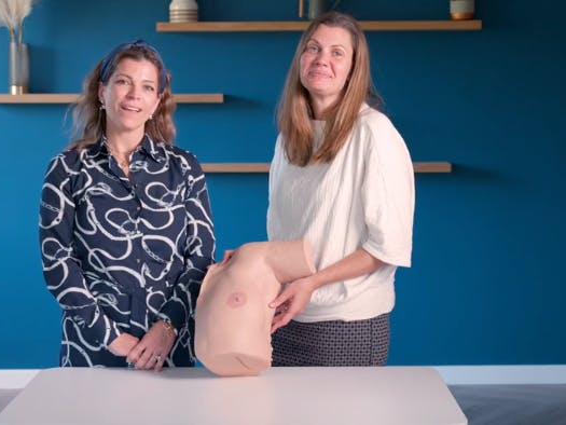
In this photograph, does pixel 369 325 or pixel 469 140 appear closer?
pixel 369 325

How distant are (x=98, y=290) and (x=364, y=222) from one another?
585 mm

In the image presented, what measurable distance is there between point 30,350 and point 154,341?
268 centimetres

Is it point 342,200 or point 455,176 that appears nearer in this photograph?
point 342,200

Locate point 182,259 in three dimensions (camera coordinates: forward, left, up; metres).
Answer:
(2.16, 0.22, -0.10)

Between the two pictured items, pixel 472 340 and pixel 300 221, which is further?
pixel 472 340

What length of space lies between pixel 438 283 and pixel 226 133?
1.18 metres

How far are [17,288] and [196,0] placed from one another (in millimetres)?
1544

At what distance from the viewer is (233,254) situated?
1972 millimetres

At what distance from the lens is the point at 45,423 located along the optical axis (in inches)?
61.8

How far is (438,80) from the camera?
4.48m

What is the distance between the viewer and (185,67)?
4445 mm

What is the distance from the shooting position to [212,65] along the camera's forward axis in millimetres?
4449

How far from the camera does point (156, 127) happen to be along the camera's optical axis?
229cm

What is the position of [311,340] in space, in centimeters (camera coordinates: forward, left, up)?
(211, -6, -27)

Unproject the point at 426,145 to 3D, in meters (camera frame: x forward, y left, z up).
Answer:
(4.49, -0.65, 0.30)

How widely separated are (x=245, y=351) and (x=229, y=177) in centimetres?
271

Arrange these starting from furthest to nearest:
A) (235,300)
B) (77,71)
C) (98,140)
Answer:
(77,71)
(98,140)
(235,300)

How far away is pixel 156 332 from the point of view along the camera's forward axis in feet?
6.74

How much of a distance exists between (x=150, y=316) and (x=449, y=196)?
2.65 metres

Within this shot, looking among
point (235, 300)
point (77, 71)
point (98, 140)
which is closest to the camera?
point (235, 300)

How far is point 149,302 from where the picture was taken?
2.10 meters

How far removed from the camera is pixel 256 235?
4530 mm
